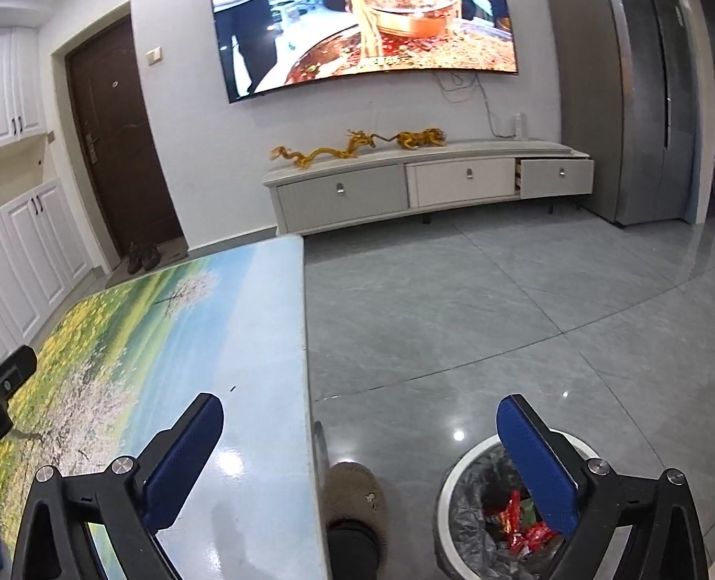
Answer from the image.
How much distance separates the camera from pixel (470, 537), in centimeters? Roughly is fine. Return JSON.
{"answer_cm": 27}
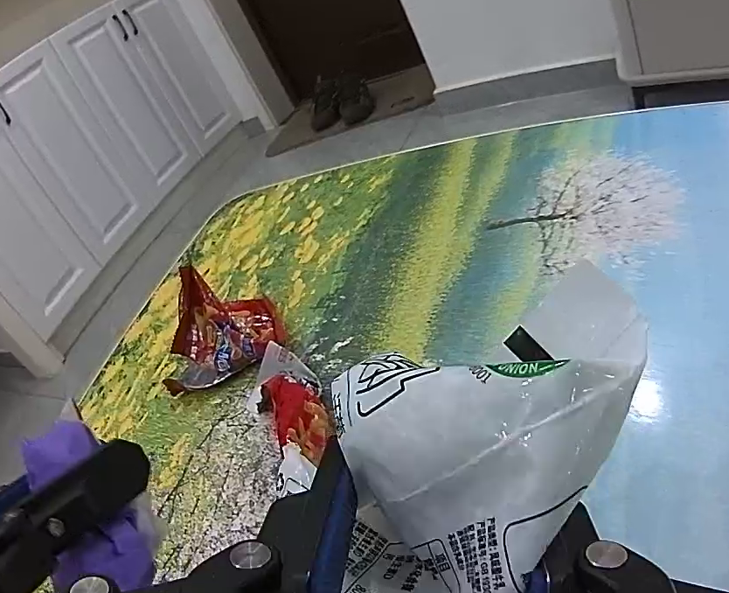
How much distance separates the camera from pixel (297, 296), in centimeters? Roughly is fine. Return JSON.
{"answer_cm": 37}
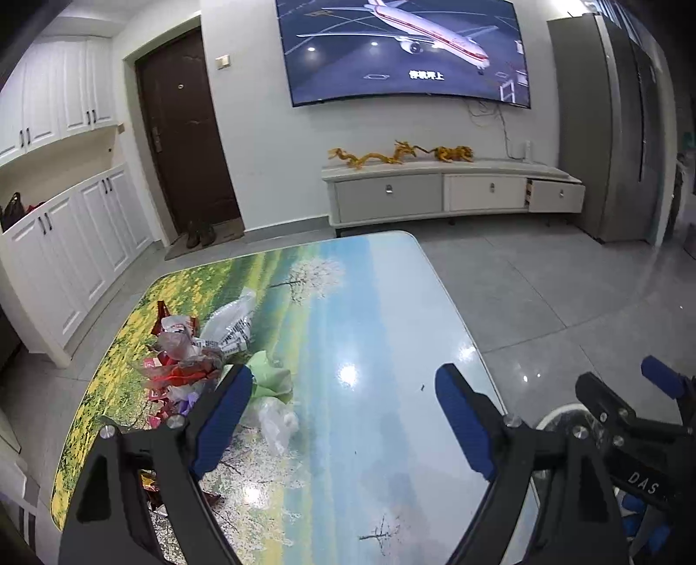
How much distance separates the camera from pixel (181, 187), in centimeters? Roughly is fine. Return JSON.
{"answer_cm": 202}
